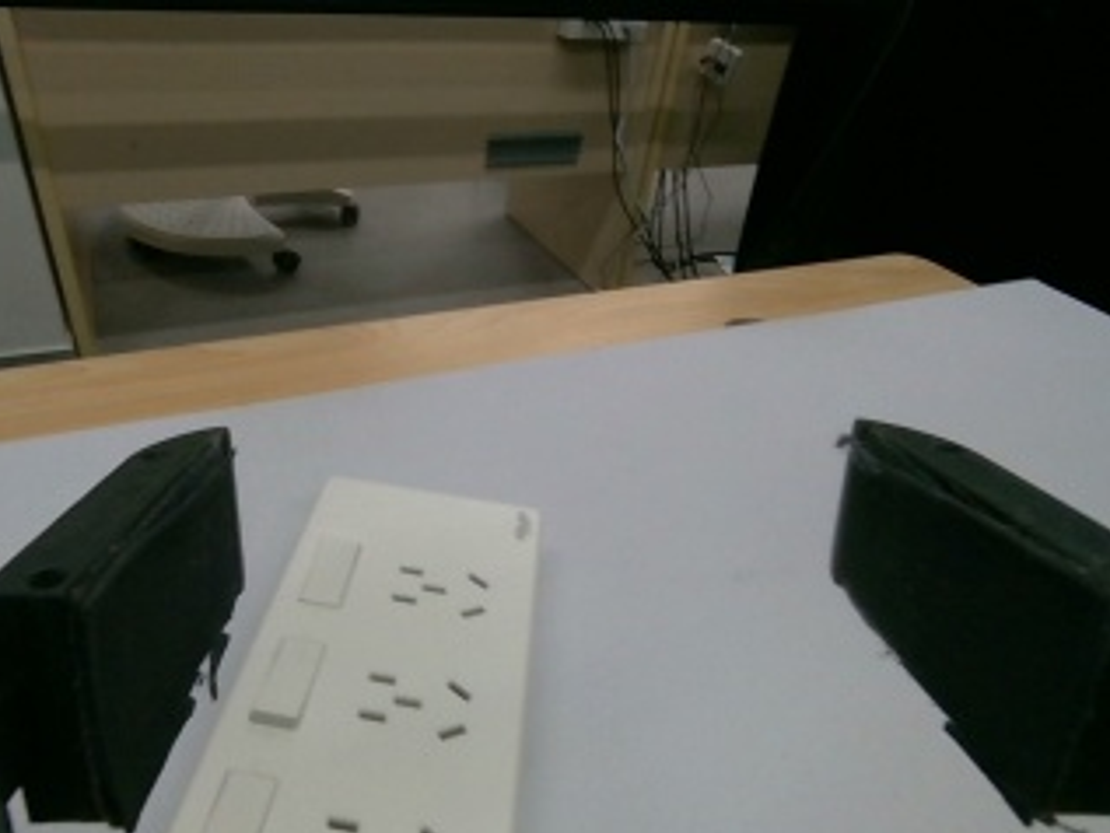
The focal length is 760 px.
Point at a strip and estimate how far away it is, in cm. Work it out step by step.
Pixel: (393, 684)
Opposite edges: (248, 658), (527, 683)
Span in the image = sqrt((527 - 248)^2 + (683 - 658)^2) = 280 px
True span: about 8.5 cm
Depth = focal length * true span / span in the image = 760 * 8.5 / 280 = 23.1 cm
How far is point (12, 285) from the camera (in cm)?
127.3
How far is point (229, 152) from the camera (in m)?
1.30
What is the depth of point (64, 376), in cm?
41.2
